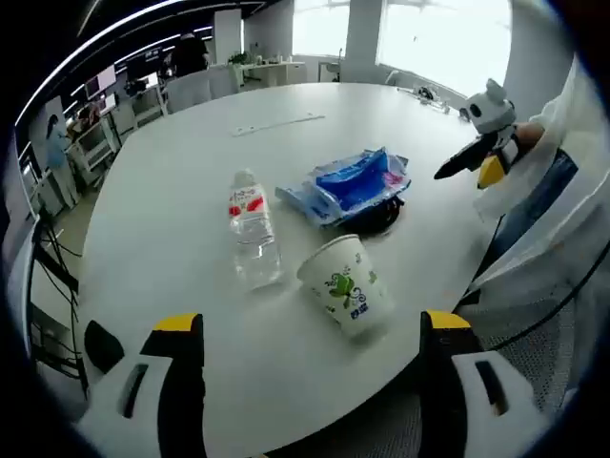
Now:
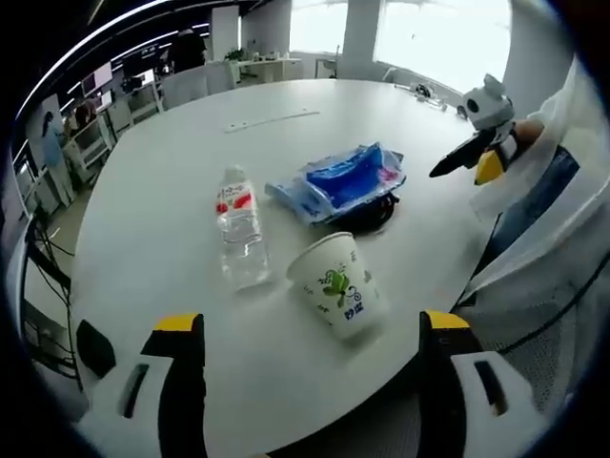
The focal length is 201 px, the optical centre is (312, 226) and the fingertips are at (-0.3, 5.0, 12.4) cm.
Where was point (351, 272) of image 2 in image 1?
[356, 274]
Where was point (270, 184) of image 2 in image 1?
[280, 188]
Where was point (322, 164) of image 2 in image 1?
[330, 168]
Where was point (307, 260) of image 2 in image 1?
[316, 262]
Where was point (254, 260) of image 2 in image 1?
[267, 260]
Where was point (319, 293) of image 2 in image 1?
[326, 294]
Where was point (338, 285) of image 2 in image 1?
[343, 287]
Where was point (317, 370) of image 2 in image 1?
[325, 368]
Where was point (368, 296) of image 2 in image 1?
[373, 296]
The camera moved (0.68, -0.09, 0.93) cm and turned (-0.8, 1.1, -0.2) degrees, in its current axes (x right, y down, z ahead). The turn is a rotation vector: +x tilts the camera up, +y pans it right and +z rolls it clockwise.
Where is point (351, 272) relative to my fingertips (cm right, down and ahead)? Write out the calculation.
In image 1: (356, 274)
Lens distortion: small
With the camera's turn undone = (356, 274) rotated by (0.8, -1.1, 0.2) degrees = (352, 271)
Parallax in x = 352 − 351 = 1 px, too small to triangulate
Estimated depth ≈ 16.1 cm
Right of the camera = (x − centre x) × depth / focal length = (351 − 312) × 16.1 / 201 = 3.1 cm
Down from the camera = (y − centre y) × depth / focal length = (272 − 226) × 16.1 / 201 = 3.7 cm
From the fingertips = (right, down, depth) − fingertips = (3.1, 3.7, 16.1) − (-0.3, 5.0, 12.4) = (3.4, -1.3, 3.7) cm
Between the fingers? no
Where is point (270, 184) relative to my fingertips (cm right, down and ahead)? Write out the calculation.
In image 1: (280, 188)
Lens distortion: small
With the camera's turn undone = (280, 188) rotated by (0.8, -1.1, 0.2) degrees = (276, 185)
Parallax in x = 276 − 270 = 6 px, too small to triangulate
Estimated depth ≈ 26.9 cm
Right of the camera ≈ -5.8 cm
Down from the camera ≈ -5.8 cm
From the fingertips = (right, down, depth) − fingertips = (-5.8, -5.8, 26.9) − (-0.3, 5.0, 12.4) = (-5.5, -10.8, 14.5) cm
Between the fingers? no
